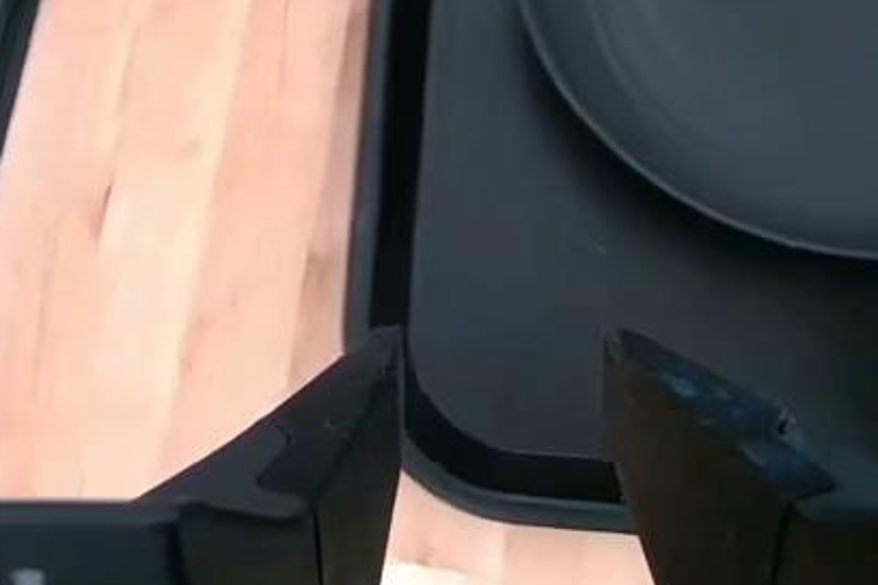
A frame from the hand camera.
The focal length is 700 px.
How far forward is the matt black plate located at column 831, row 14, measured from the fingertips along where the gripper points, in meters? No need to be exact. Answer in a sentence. The remaining forward travel before the fingers are even with the matt black plate located at column 831, row 14 is 0.19 meters.
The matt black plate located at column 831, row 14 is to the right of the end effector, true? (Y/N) Y.
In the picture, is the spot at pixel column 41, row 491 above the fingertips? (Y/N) N.
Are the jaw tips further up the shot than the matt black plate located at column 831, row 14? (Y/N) N.
